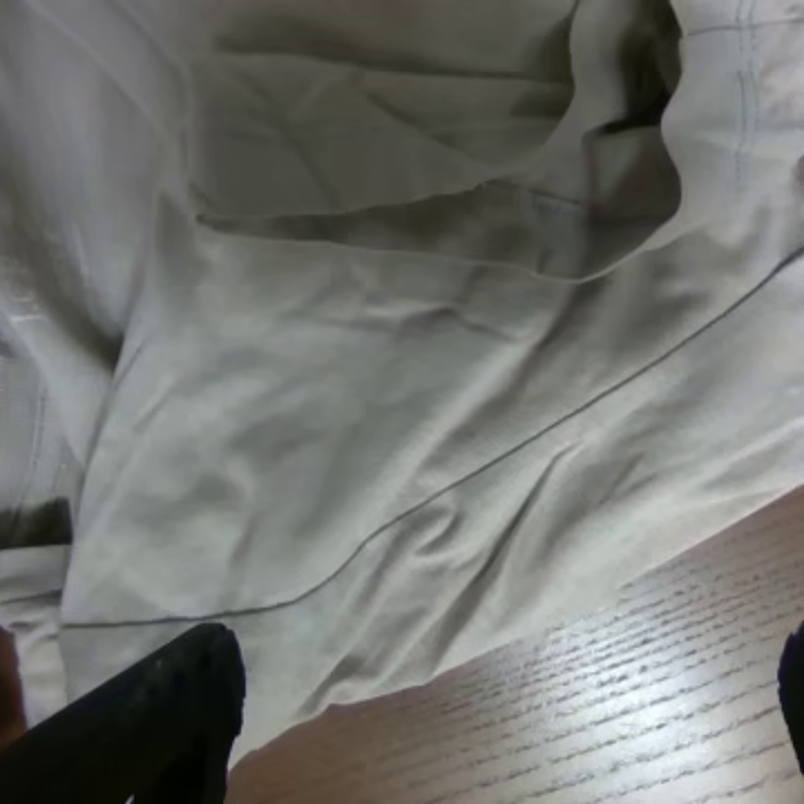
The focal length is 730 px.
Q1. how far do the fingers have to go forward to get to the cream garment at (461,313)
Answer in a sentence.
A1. Counting only the direction the gripper points, the cream garment at (461,313) is ahead of the jaw tips by 4.3 inches.

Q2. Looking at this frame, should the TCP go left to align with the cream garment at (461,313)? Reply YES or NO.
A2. YES

